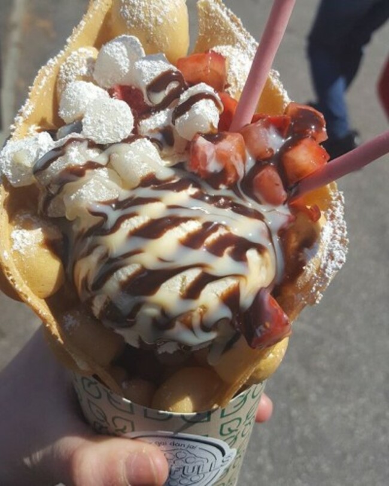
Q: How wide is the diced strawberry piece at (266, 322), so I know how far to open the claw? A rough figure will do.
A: 2 cm
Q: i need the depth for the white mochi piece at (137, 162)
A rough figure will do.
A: 42 cm
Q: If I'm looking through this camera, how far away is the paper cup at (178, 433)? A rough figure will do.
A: 46 cm
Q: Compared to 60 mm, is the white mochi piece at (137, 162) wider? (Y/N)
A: N
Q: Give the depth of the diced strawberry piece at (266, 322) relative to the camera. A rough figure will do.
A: 41 cm
